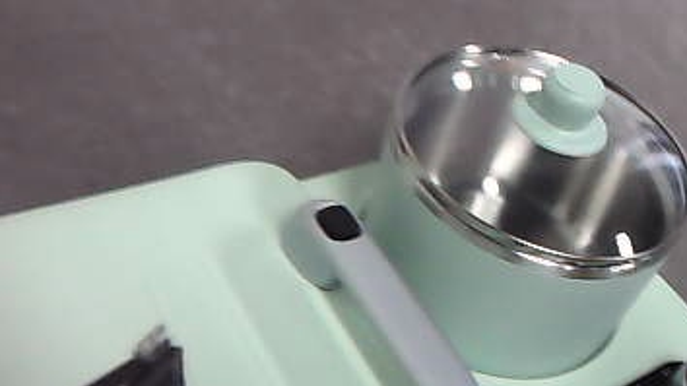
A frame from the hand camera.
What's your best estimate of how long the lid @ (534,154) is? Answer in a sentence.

The object referred to as the lid @ (534,154) is roughly 5.9 in long.

